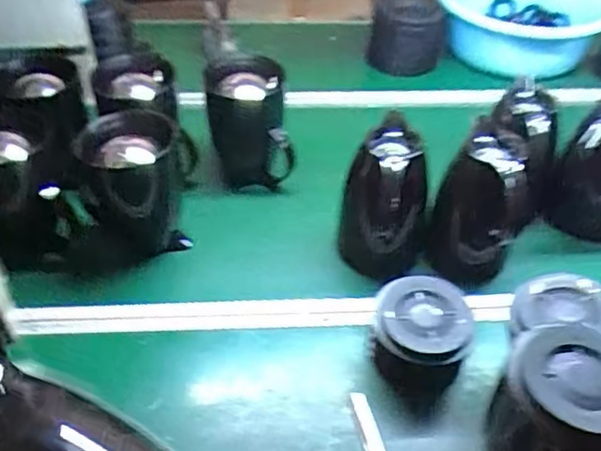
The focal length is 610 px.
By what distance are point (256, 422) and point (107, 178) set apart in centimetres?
40.4

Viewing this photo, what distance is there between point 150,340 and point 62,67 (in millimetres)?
512

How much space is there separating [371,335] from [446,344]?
0.411 ft

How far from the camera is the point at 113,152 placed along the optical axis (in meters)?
0.850

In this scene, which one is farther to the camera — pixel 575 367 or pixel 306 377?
pixel 306 377

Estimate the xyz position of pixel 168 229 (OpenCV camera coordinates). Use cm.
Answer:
(-19.8, 0.6, 90.9)

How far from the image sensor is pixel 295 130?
1.177m

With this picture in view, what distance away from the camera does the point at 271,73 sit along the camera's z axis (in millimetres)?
947

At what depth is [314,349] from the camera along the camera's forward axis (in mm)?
787

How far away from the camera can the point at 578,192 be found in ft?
3.080

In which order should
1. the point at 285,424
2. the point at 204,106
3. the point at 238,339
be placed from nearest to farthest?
the point at 285,424 → the point at 238,339 → the point at 204,106

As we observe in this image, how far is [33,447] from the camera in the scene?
0.337 m

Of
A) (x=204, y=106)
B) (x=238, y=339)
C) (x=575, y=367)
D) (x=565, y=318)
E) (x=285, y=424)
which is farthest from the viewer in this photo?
(x=204, y=106)

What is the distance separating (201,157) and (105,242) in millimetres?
233

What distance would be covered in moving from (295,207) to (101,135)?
1.056ft

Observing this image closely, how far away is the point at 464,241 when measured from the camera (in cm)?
86.0

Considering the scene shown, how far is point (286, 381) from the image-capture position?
0.750 metres

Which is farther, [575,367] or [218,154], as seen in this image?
[218,154]

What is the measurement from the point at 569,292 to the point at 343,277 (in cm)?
34.9

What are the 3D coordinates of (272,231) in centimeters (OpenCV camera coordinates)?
(-4.5, 1.0, 98.7)

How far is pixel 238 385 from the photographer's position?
2.445ft

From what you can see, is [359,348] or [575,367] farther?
[359,348]

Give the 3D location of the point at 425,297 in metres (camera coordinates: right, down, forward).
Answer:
(0.152, 0.088, 0.739)
